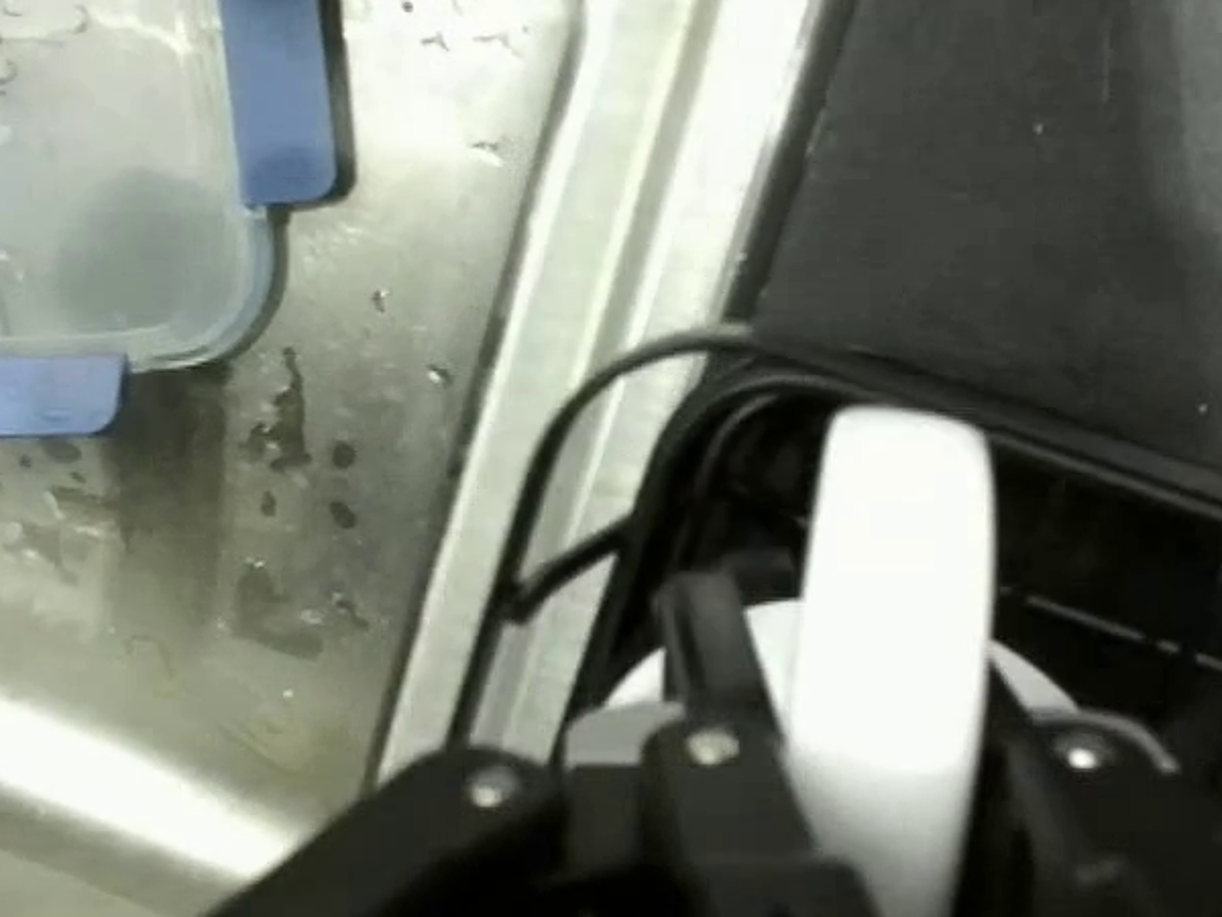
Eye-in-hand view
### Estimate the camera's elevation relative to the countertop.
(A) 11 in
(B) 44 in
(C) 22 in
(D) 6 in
(A)

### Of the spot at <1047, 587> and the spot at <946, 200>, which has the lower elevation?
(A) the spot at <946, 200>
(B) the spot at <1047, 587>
(A)

